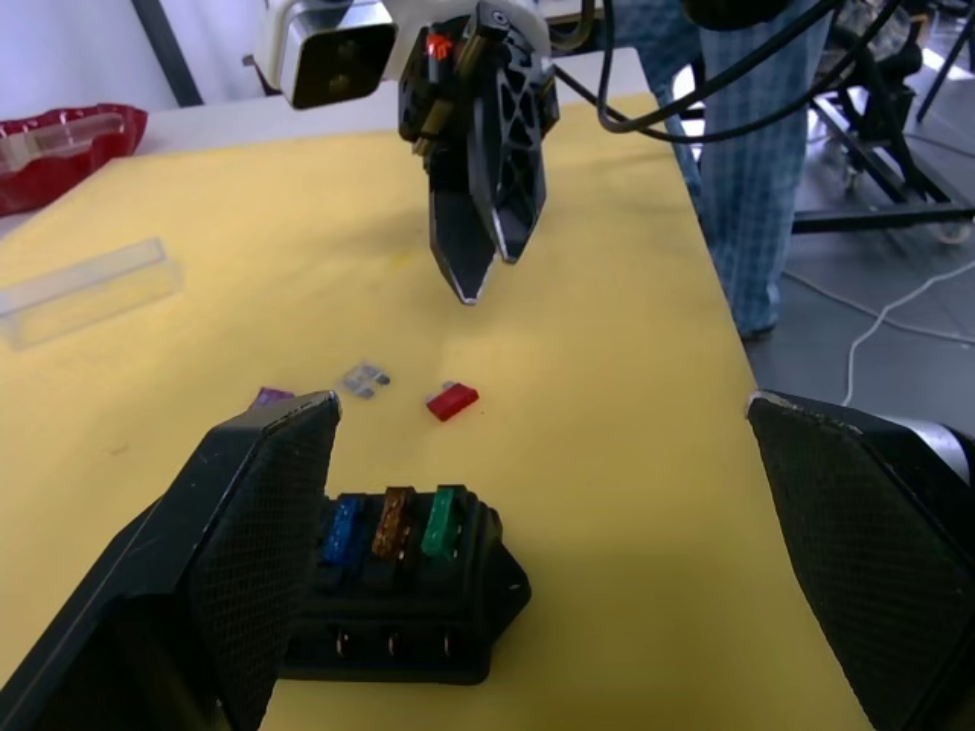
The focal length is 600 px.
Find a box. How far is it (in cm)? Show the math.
Location: (402, 588)
Endpoints: (404, 681), (410, 488)
Apparent size = sqrt((410 - 404)^2 + (681 - 488)^2) = 193 px
Actual size ≈ 5.1 cm
Depth = focal length * actual size / apparent size = 600 * 5.1 / 193 = 15.9 cm
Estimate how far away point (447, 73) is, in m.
0.24
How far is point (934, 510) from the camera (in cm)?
6.3
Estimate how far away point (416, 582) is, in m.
0.15
